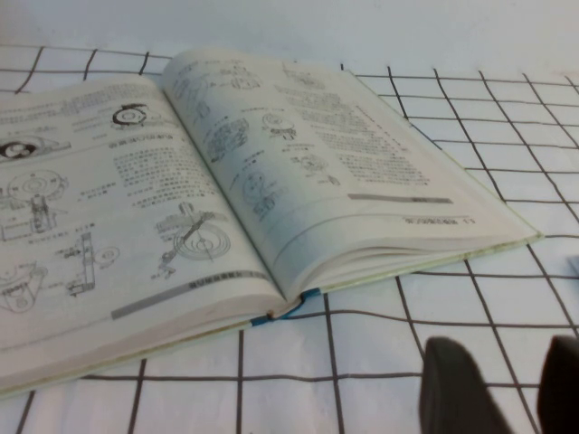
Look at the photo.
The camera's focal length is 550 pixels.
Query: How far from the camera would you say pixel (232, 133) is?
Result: 38.1 centimeters.
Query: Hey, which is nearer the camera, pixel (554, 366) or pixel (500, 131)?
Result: Pixel (554, 366).
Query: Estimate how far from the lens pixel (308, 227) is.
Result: 31.0 centimeters.
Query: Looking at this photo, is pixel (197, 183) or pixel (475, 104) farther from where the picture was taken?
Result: Pixel (475, 104).
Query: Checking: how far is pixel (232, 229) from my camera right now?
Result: 33.1 centimeters.
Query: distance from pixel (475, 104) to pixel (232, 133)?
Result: 26.7 centimeters.
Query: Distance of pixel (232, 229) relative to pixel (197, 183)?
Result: 4.7 centimeters.
